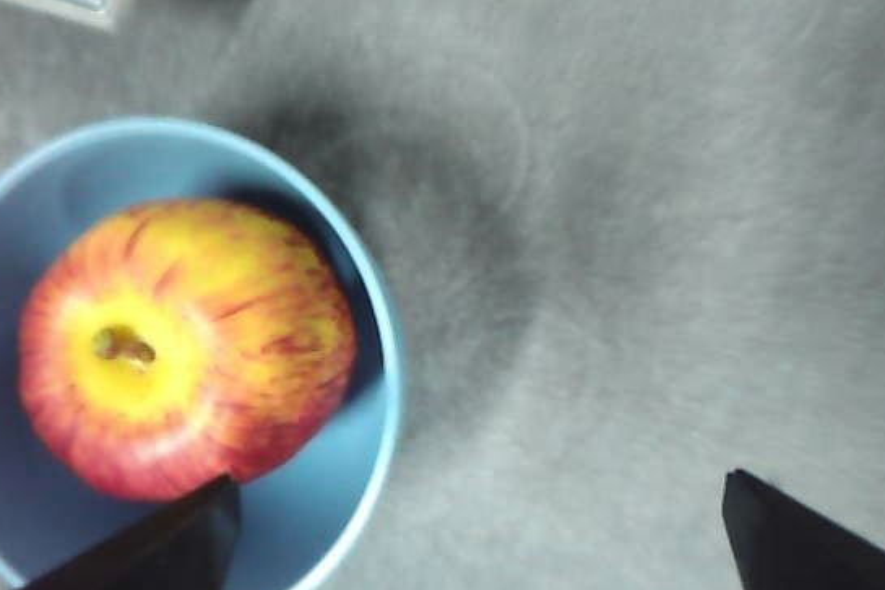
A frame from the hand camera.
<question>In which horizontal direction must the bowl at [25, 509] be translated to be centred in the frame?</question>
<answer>right</answer>
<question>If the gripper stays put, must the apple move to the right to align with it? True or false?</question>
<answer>true</answer>
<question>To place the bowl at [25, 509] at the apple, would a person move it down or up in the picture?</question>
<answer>up</answer>
